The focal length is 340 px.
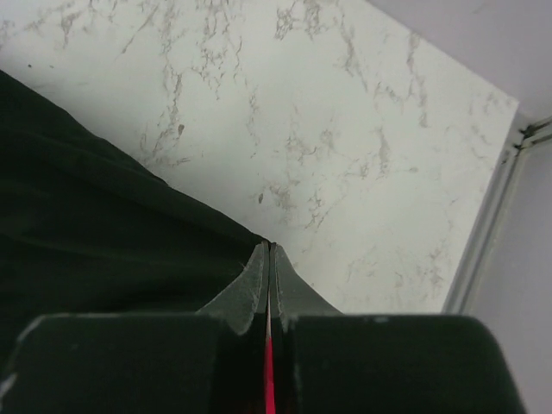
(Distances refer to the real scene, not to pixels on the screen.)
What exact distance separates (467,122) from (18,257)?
586 mm

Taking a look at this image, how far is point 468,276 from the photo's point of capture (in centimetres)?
46.4

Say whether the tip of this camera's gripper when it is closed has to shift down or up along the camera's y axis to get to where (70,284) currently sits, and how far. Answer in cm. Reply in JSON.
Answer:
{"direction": "down", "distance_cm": 5.1}

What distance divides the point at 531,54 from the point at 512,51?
0.076ft

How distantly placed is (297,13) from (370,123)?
18.7cm

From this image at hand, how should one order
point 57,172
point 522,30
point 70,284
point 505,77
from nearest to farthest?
point 70,284
point 57,172
point 522,30
point 505,77

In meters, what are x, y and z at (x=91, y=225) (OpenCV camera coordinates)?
(-0.181, 0.018, 0.333)

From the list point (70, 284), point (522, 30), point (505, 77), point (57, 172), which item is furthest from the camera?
point (505, 77)

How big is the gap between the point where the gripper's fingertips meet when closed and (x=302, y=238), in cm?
27.2

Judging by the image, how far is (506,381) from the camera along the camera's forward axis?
3.1 cm

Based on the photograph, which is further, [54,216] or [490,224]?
[490,224]

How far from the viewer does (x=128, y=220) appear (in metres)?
0.34

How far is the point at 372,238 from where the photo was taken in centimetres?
43.6

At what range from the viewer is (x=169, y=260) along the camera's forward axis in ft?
1.09

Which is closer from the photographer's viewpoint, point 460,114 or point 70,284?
point 70,284

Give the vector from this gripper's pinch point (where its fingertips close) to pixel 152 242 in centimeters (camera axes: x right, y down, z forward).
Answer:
(-12.0, 1.4, 18.6)

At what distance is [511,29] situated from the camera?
43.8 cm

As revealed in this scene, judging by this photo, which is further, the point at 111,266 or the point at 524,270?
the point at 524,270

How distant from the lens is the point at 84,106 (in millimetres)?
393

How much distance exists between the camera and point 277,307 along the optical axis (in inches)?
3.26

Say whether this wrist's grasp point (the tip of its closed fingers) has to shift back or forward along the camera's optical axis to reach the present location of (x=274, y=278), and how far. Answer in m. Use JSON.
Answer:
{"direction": "back", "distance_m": 0.044}

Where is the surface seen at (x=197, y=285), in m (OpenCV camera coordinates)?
(-0.076, 0.076, 0.330)

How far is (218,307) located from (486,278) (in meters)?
0.51

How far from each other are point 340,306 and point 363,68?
0.33 m

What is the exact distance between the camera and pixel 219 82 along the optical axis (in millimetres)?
431

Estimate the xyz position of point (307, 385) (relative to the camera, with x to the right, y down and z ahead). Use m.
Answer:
(0.003, 0.017, 0.031)

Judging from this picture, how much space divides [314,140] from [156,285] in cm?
26.2
